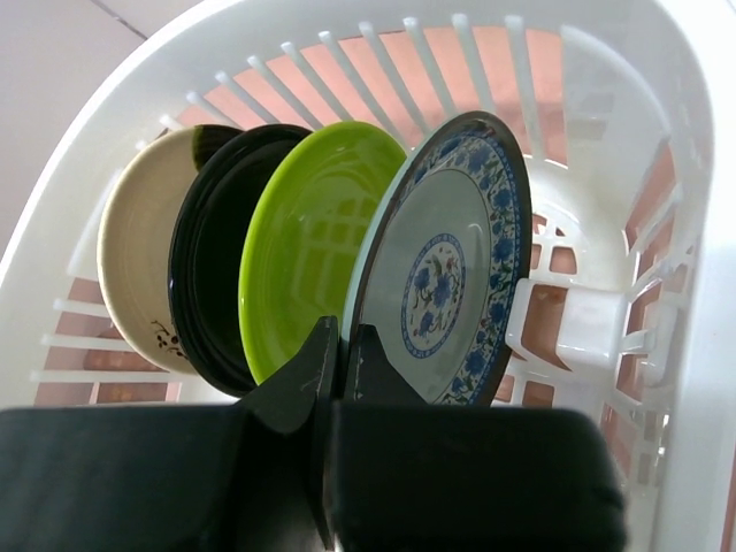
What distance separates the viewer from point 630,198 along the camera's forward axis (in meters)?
0.196

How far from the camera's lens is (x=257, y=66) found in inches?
9.09

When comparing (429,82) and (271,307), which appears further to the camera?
(429,82)

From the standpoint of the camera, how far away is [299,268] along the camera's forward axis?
19.6 cm

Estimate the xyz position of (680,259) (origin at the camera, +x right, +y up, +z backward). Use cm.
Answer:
(8.0, 0.5, -11.5)

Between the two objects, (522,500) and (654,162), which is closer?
(522,500)

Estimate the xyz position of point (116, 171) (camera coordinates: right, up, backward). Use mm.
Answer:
(-147, 63, -262)

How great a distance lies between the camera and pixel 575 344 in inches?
8.17

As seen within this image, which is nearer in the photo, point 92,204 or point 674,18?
point 674,18

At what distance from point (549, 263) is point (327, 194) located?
142 mm

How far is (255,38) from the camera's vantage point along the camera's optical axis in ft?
0.711

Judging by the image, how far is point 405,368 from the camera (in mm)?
177

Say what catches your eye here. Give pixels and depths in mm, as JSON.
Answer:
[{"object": "dish rack", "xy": [598, 81], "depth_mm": 162}]

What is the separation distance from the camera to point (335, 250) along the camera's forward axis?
21.4cm

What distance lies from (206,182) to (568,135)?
0.558ft

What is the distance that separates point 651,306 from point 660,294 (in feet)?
0.041

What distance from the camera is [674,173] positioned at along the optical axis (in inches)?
5.19

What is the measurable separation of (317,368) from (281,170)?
10.2 cm
